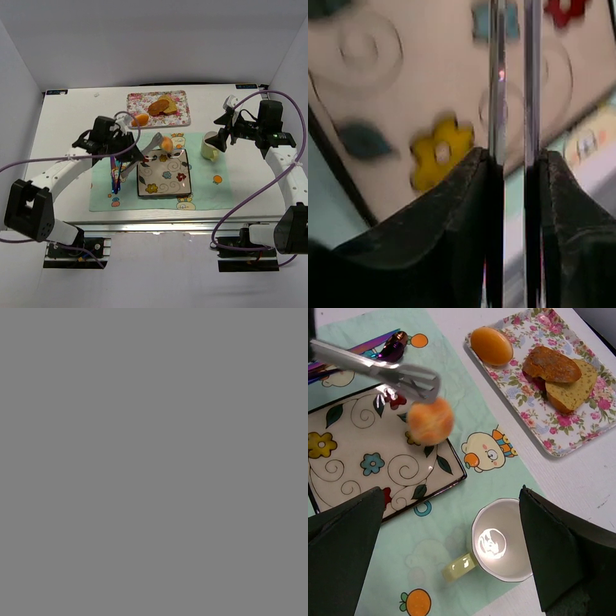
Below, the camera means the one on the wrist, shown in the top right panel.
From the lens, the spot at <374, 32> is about 24.6 cm away.
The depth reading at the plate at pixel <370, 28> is 24.5 cm.
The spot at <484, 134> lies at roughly 30.6 cm from the camera.
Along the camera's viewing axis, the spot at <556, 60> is 32.0 cm out.
